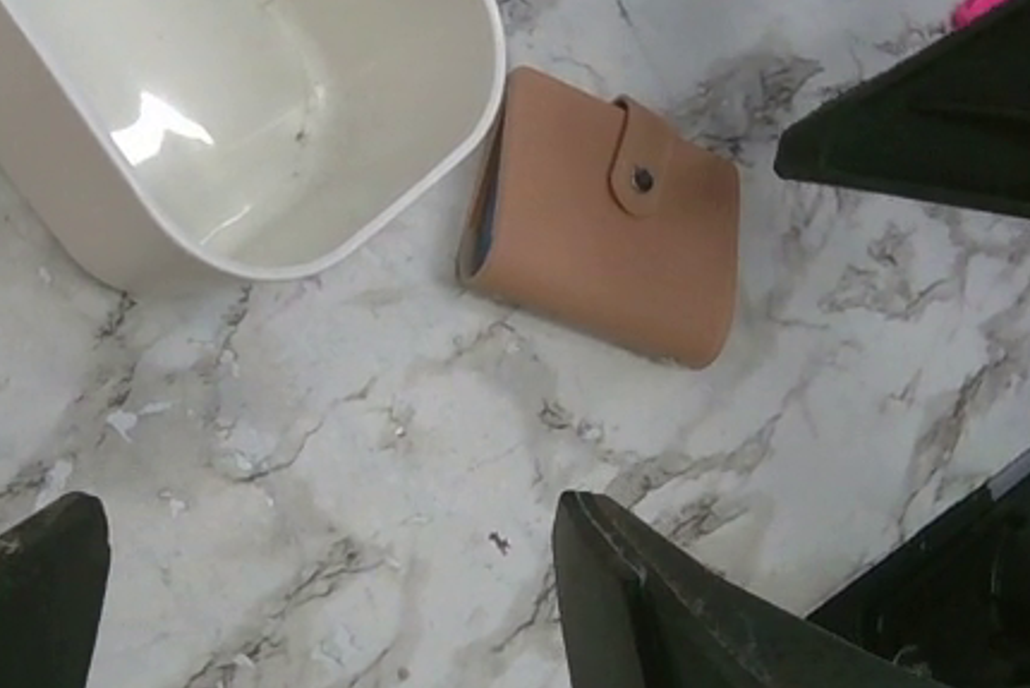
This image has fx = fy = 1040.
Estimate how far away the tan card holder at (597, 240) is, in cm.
35.6
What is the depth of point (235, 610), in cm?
29.6
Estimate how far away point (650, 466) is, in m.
0.377
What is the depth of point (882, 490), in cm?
44.5
